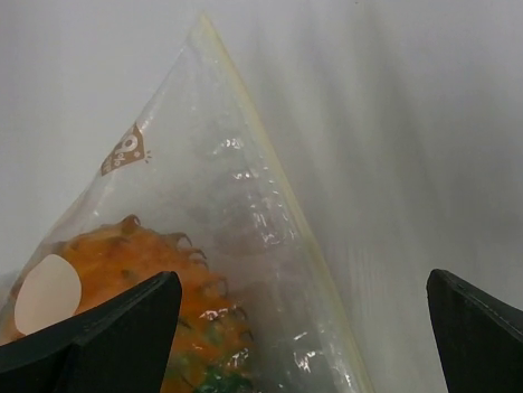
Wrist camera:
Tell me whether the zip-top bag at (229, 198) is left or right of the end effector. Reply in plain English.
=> The zip-top bag at (229, 198)? left.
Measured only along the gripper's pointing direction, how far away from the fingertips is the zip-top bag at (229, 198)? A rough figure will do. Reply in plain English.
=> Roughly 8 cm.
